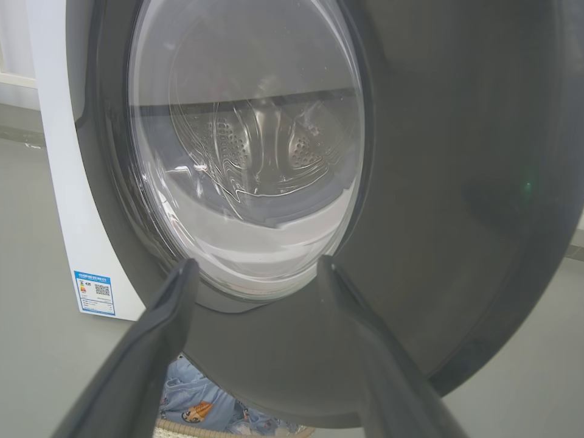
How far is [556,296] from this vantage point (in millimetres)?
1050

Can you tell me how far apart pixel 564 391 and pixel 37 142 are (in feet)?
5.91

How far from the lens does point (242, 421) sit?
0.47 m

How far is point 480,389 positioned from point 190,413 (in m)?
0.62

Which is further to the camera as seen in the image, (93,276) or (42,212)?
(42,212)

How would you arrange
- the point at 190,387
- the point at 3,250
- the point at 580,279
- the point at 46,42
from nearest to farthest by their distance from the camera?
1. the point at 46,42
2. the point at 190,387
3. the point at 3,250
4. the point at 580,279

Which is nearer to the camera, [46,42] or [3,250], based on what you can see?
[46,42]

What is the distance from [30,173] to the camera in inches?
35.95

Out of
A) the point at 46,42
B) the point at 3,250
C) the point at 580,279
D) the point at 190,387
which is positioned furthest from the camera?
the point at 580,279

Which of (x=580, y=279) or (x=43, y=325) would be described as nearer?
(x=43, y=325)

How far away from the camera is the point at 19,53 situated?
0.92 meters

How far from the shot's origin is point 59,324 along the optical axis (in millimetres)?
536

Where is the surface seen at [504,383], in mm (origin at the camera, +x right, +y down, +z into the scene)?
(479, 373, 711)

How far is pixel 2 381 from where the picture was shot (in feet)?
1.41

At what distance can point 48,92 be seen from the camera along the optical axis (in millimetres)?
344

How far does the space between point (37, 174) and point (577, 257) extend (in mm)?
2046

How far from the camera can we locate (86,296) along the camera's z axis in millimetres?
530

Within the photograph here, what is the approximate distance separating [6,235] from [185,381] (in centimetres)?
63.3

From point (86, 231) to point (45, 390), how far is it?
0.874 ft

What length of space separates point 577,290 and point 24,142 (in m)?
2.14

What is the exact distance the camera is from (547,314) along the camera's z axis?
3.205ft

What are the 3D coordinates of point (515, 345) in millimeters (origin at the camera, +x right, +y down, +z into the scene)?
(585, 333, 826)

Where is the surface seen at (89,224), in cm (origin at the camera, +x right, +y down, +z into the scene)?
(-32.0, 0.9, 44.8)
